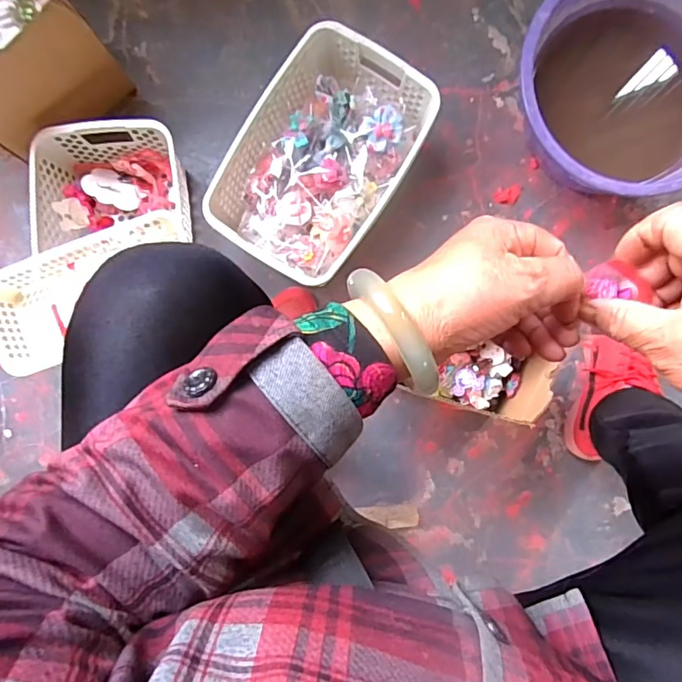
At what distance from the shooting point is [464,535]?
0.716 metres

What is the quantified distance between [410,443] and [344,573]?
45.5 centimetres

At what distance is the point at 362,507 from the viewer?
0.693 meters

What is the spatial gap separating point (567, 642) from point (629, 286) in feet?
0.808

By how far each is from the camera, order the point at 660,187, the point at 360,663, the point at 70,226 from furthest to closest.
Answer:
the point at 70,226, the point at 660,187, the point at 360,663

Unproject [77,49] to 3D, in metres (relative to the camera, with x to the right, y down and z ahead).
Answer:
(-0.329, -0.359, 0.657)

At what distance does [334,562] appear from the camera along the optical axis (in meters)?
0.292

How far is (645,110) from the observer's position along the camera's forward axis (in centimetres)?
77.3

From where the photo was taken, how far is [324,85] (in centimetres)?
68.2

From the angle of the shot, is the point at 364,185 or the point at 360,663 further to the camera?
the point at 364,185

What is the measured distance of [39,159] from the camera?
0.683 meters

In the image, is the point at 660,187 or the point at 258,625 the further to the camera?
the point at 660,187

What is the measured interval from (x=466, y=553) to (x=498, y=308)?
58.6 centimetres

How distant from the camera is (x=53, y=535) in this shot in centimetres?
21.1

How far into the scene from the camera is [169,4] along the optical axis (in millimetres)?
788

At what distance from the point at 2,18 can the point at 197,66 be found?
25.0cm

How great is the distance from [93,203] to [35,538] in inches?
25.35

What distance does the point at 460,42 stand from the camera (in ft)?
2.540

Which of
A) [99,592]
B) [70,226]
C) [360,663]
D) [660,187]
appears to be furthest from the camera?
[70,226]

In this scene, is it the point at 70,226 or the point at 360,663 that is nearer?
the point at 360,663

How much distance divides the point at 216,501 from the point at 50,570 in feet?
0.241

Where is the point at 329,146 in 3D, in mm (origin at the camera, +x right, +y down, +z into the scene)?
(-16, -255, 694)

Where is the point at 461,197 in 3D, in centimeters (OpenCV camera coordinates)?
(17.6, -20.5, 75.6)
